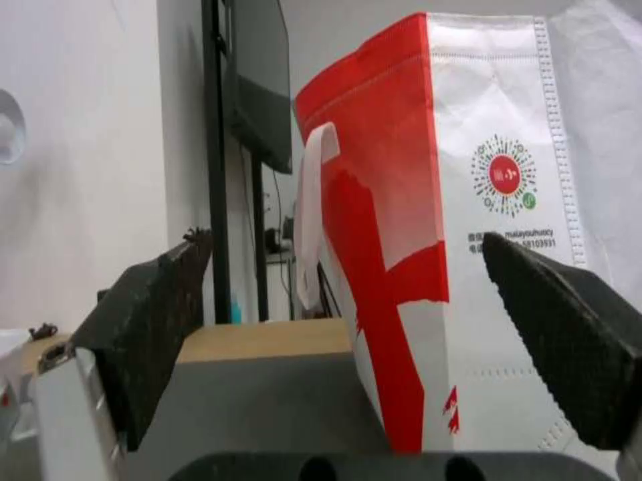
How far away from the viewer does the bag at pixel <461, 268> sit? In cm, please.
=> 22.0 centimetres.
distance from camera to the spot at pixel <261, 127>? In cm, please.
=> 106.0 centimetres.
